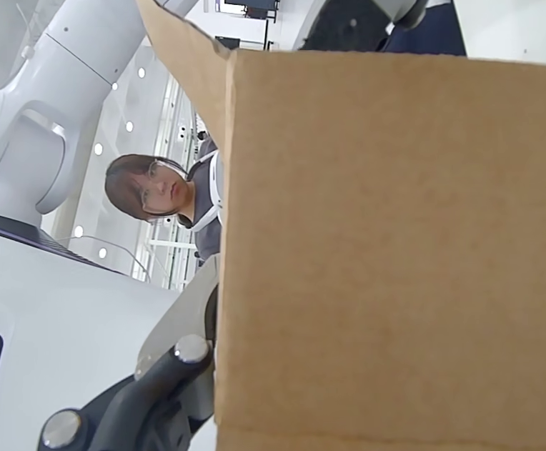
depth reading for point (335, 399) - 2.0 inches
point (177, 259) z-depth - 201.2 inches
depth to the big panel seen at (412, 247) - 2.4 inches
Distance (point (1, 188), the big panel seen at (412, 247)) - 17.3 inches
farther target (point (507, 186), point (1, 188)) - Point (1, 188)
